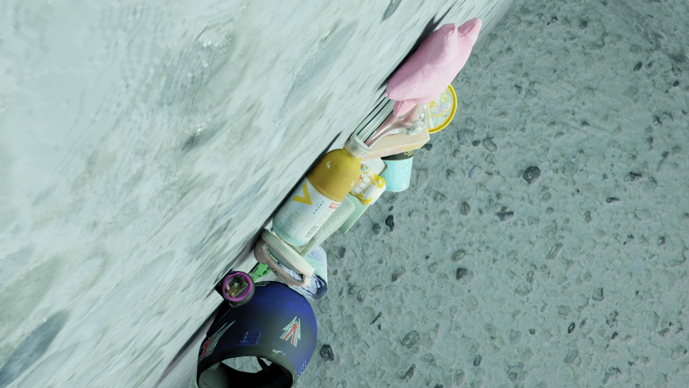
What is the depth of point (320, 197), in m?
0.716
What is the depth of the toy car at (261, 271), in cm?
115.8
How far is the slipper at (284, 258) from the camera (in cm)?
85.9
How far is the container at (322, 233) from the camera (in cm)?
90.6
